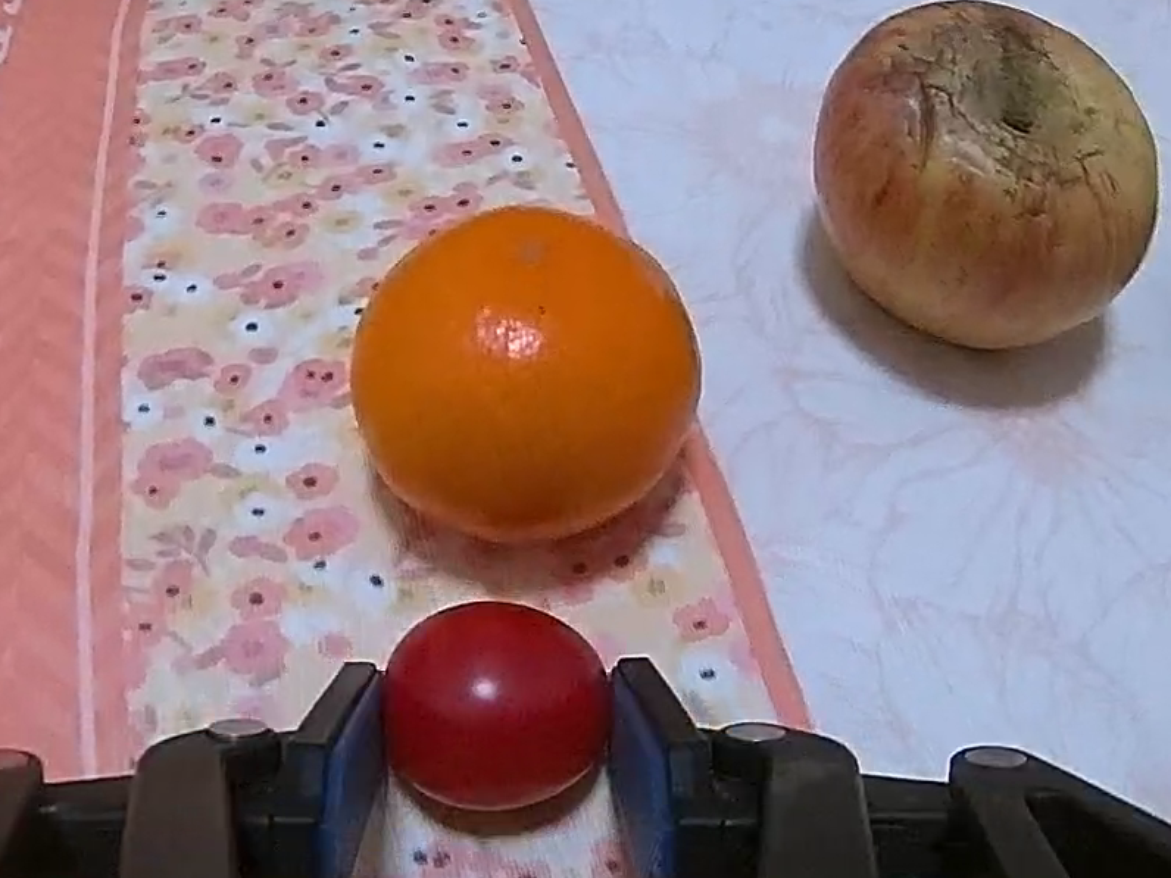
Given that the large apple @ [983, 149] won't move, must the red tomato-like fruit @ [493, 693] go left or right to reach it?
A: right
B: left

A

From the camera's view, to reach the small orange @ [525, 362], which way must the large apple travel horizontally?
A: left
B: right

A

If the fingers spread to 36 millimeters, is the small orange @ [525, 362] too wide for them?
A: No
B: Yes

B

